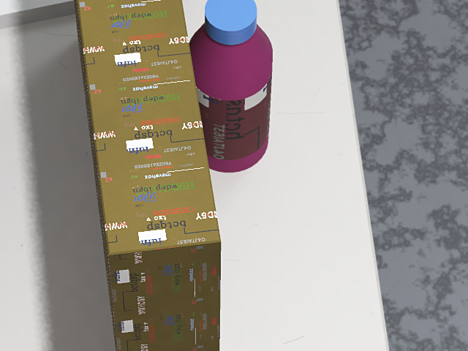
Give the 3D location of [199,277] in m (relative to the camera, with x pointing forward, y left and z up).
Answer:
(0.903, 0.017, -0.051)

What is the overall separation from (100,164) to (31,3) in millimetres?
301

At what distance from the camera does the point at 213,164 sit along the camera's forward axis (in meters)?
1.116

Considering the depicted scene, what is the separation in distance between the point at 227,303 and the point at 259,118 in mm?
113

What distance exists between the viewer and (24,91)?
115.2 cm

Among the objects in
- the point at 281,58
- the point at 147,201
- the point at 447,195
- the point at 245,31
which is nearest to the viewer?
the point at 147,201

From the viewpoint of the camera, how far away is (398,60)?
2.152 metres

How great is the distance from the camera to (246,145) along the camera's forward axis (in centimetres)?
109.8

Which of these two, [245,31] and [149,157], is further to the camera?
[245,31]

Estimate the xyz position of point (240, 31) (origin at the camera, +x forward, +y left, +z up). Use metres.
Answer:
(1.015, -0.004, 0.082)

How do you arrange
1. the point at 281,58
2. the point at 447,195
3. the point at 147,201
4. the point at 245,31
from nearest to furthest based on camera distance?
the point at 147,201
the point at 245,31
the point at 281,58
the point at 447,195

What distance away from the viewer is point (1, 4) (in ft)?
3.842

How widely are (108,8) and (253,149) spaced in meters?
0.191

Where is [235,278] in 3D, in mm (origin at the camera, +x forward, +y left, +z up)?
(1081, -1, -62)

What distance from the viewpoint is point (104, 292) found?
3.528ft

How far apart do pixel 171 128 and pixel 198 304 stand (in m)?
0.093

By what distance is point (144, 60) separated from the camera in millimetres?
932

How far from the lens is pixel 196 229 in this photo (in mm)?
878

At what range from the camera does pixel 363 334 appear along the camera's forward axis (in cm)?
106.2

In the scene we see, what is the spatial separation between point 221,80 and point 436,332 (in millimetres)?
972

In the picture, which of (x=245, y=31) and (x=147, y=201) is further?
(x=245, y=31)

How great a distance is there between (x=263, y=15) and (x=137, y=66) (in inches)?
10.66
